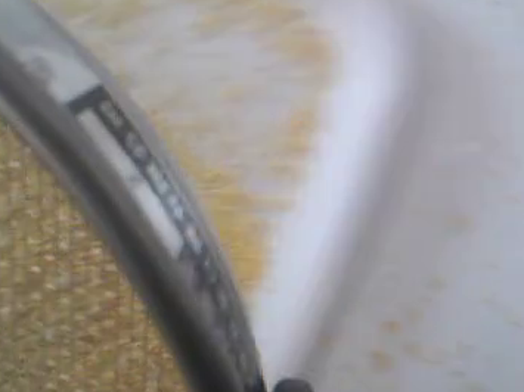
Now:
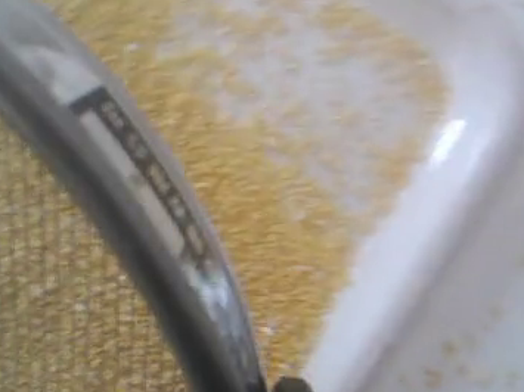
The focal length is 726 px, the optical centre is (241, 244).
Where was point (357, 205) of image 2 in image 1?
[257, 187]
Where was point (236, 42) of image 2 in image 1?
[98, 30]
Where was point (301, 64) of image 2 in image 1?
[172, 43]
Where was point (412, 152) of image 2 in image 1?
[307, 120]
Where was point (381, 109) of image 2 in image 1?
[265, 79]
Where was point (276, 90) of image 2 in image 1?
[149, 76]
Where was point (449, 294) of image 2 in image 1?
[379, 268]
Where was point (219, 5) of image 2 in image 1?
out of view
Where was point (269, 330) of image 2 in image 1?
hidden
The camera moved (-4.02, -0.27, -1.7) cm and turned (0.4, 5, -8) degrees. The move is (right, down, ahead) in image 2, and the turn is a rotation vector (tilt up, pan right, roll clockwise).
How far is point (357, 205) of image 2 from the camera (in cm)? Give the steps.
Same point in image 1: (257, 187)
Lens distortion: small
Without the rotation = (257, 187) rotated by (-0.4, -5, 8) degrees = (201, 190)
Parallax in x = 201 - 357 = -156 px
Pixels from centre = 201 - 241 = -40 px
Depth = (focal length · move right - pixels from centre · move ahead) / parallax = (726 · (-4.02) - (-40) · (-1.7)) / (-156) = (-2918.52 - 68) / (-156) = -2986.52 / (-156) = 19.1 cm
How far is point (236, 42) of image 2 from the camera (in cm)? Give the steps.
Same point in image 1: (98, 30)
Lens distortion: small
Without the rotation = (98, 30) rotated by (-0.4, -5, 8) degrees = (63, 9)
Parallax in x = 63 - 236 = -173 px
Pixels from centre = 63 - 241 = -178 px
Depth = (focal length · move right - pixels from centre · move ahead) / parallax = (726 · (-4.02) - (-178) · (-1.7)) / (-173) = (-2918.52 - 302.6) / (-173) = -3221.12 / (-173) = 18.6 cm
